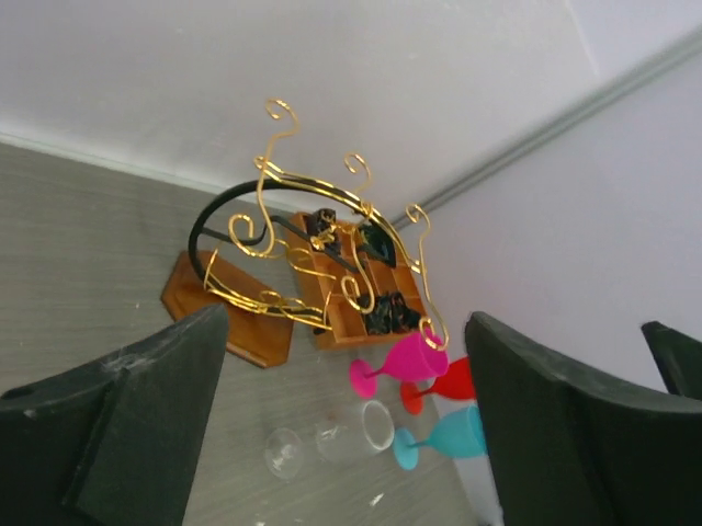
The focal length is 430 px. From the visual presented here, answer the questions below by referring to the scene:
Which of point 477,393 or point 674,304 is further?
point 674,304

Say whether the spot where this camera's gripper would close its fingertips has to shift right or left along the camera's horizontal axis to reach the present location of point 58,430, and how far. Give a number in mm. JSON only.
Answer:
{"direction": "left", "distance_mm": 42}

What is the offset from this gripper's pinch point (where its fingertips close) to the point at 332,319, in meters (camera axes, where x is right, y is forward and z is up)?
(-0.033, 0.668, -0.086)

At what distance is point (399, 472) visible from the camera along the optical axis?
0.776 metres

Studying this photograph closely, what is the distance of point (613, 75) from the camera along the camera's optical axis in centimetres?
81.9

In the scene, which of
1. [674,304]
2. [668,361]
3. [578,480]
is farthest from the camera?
[674,304]

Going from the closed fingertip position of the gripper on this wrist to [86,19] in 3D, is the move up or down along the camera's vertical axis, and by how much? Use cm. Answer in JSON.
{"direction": "up", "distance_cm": 27.2}

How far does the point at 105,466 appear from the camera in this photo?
0.077 metres

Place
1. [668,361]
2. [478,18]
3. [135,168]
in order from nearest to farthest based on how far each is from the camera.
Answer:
[668,361] → [478,18] → [135,168]

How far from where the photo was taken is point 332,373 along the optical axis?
76.1cm

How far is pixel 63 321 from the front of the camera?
18.77 inches

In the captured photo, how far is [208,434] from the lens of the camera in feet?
1.788

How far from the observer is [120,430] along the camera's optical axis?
82 mm

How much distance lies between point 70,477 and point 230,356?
56.9cm

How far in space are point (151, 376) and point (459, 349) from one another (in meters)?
0.969

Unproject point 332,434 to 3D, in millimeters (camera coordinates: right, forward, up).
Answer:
(-25, 590, -233)

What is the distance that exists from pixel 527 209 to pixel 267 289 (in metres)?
0.587

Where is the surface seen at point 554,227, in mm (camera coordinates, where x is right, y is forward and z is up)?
(423, 892, 78)

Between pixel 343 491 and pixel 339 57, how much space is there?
0.642 meters

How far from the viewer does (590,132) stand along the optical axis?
0.863m

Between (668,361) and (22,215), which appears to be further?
(22,215)

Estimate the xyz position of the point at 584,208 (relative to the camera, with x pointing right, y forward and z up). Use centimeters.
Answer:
(46.9, 86.0, 11.3)

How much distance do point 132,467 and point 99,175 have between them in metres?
0.610

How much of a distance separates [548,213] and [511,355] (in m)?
0.889

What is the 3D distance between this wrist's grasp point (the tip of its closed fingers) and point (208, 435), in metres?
0.478

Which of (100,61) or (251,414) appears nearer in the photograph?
(100,61)

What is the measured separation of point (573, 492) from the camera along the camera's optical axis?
78mm
